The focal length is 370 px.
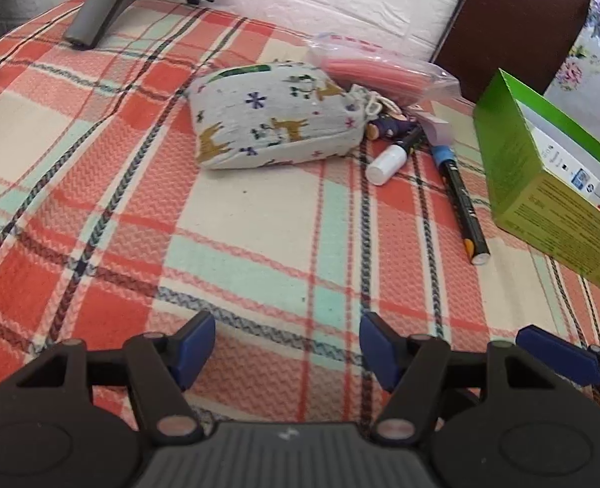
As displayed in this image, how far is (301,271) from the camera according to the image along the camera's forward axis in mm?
200

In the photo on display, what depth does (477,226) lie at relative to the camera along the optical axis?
250mm

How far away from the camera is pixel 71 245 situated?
0.162m

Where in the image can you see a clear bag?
(374,66)

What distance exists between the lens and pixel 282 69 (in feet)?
0.728

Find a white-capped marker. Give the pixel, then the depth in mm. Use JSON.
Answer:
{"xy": [389, 160], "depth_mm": 260}

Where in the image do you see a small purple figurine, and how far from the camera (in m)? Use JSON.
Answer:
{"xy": [386, 126], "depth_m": 0.290}

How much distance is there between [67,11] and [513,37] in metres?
0.551

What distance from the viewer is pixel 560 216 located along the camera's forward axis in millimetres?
249

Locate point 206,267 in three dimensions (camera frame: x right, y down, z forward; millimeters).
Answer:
(-47, 12, 182)

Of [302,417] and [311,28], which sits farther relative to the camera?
[311,28]

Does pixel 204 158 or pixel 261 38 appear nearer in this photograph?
pixel 204 158

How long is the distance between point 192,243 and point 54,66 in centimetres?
22.2

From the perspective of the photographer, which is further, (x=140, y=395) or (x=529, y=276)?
(x=529, y=276)

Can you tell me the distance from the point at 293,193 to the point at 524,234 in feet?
0.660

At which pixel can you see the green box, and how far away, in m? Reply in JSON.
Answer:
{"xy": [557, 210], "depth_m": 0.246}

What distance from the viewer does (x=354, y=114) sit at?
0.770ft

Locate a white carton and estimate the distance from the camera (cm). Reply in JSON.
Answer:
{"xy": [567, 160], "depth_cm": 32.7}

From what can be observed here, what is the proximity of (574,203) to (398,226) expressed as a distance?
153mm

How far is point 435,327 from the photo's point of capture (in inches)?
8.07

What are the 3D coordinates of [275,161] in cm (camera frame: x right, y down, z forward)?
(-1.5, -5.1, 22.7)

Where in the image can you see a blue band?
(442, 154)

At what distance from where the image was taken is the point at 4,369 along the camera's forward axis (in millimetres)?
116
